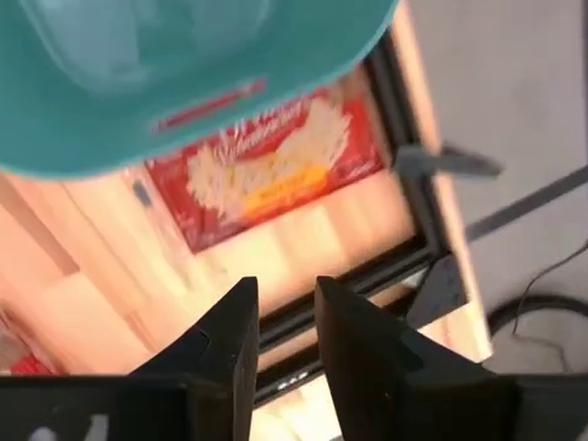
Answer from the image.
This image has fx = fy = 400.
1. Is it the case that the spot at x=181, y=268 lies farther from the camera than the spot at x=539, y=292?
No
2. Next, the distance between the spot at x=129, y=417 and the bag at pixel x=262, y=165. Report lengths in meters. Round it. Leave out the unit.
0.27
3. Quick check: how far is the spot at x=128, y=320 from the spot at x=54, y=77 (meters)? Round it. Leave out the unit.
0.19
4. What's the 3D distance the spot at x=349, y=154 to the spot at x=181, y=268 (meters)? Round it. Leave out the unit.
0.16
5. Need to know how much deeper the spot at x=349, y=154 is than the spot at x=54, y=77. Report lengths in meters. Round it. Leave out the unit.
0.08
